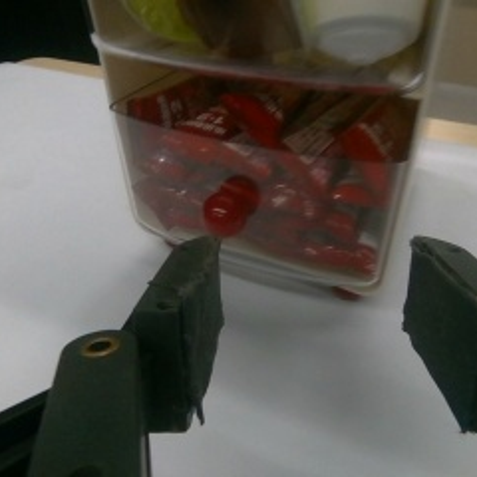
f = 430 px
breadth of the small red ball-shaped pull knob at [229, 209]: 1.6 cm
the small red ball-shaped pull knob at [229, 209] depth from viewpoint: 15.9 cm
